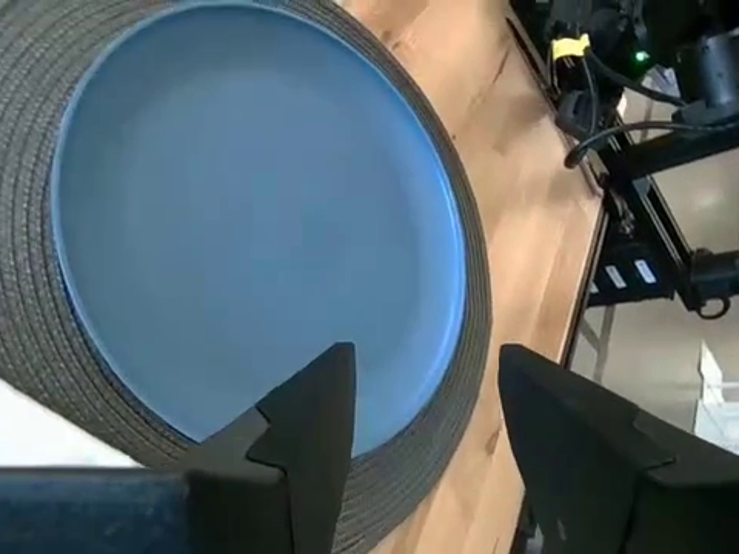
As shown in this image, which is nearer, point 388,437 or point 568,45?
point 388,437

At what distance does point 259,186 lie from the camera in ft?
0.940

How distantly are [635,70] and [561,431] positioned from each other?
475 mm

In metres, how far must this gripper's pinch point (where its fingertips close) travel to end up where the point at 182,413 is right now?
0.168

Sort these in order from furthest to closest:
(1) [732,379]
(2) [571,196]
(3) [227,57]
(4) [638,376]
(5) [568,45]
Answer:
(1) [732,379] → (4) [638,376] → (2) [571,196] → (5) [568,45] → (3) [227,57]

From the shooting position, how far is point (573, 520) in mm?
72

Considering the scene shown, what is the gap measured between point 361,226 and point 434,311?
0.082m

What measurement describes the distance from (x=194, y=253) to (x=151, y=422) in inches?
3.30

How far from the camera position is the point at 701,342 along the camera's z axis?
2.914m

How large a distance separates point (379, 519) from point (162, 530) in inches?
11.70

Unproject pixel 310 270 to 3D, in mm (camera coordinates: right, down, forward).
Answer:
(-35, -4, 300)

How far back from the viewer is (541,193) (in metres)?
0.509

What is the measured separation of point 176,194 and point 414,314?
175mm

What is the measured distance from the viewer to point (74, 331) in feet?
0.706

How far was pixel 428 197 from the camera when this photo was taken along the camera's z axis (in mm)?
373

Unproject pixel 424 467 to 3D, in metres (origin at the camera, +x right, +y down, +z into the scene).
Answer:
(0.037, 0.128, 0.333)

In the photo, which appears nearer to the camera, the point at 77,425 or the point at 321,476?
the point at 321,476

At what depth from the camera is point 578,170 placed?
0.576 m

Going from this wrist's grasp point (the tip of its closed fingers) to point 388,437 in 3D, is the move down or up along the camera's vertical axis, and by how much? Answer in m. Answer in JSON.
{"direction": "down", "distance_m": 0.077}

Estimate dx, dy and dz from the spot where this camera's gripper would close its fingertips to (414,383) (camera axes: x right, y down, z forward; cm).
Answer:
(1.8, 5.0, 21.8)

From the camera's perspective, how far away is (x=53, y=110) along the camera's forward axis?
0.737ft

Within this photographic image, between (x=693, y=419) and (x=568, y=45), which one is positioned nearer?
(x=568, y=45)

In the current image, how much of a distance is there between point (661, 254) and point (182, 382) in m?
0.677

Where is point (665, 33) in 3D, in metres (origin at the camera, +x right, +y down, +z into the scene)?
(0.250, -0.206, 0.413)

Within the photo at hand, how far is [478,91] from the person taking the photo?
464 mm

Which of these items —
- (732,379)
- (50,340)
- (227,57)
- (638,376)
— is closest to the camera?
(50,340)

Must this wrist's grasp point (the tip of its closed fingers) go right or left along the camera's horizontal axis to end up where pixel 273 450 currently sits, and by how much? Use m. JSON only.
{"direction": "left", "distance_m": 0.024}
